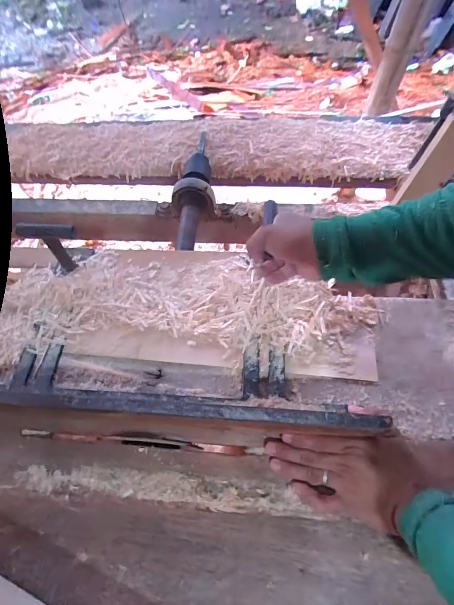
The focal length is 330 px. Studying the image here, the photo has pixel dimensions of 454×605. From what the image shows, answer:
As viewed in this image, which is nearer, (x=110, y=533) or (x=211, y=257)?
(x=110, y=533)

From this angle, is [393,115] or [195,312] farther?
[393,115]

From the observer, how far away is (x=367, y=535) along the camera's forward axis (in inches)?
15.06

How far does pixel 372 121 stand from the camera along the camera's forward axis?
2.800 feet

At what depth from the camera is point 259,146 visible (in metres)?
0.82

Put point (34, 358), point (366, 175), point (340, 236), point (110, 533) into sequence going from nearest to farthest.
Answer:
point (340, 236)
point (110, 533)
point (34, 358)
point (366, 175)

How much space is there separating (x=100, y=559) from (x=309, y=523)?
0.25 metres

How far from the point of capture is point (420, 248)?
0.33 meters

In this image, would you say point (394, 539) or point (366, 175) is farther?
point (366, 175)

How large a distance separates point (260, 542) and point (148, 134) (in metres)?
0.91

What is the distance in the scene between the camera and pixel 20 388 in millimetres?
477

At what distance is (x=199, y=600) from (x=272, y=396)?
237 millimetres

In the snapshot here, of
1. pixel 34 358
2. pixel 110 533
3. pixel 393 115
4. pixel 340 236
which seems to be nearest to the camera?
pixel 340 236

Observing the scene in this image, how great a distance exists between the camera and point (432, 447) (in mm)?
428

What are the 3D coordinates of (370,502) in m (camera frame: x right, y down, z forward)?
(0.161, 0.225, 0.369)

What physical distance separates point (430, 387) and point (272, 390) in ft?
0.72

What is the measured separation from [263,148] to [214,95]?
5.924 ft

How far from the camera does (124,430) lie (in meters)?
0.45

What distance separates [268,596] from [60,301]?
1.589 feet

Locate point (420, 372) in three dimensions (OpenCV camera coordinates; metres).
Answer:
(0.275, 0.100, 0.468)

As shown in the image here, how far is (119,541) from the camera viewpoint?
0.39 m

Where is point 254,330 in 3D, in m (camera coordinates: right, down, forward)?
(0.042, 0.042, 0.494)

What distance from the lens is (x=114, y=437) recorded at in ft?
1.47
